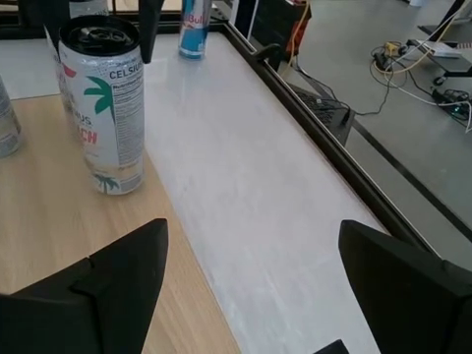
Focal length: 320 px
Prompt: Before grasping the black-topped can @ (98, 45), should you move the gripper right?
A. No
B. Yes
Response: A.

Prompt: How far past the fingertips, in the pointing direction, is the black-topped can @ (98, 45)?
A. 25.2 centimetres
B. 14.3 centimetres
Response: B.

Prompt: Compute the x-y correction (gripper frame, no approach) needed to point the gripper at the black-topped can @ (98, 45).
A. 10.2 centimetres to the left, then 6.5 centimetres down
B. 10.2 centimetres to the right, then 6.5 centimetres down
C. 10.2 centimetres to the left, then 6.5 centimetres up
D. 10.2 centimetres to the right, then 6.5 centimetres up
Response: C.

